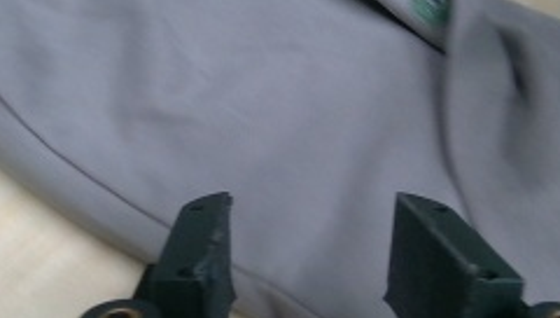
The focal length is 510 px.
Would you say the grey cloth @ column 241, row 85 is behind the hem @ column 278, row 295, depth-wise, from the camera's view? Reply YES or NO. -> YES
closer to camera: point column 71, row 284 or point column 367, row 66? -> Point column 71, row 284, I think.
Which has the larger depth value, point column 24, row 176 or point column 220, row 12? -> Point column 220, row 12 sits farther back.
Which one is more in the foreground, point column 430, row 36 or point column 267, row 204? -> Point column 267, row 204 is closest.
What depth would a depth sensor at the camera report for point column 327, row 129? -> The depth is 18.0 centimeters.
Quick check: how far is the hem @ column 278, row 295 from the grey cloth @ column 241, row 85? -> roughly 8.3 centimeters
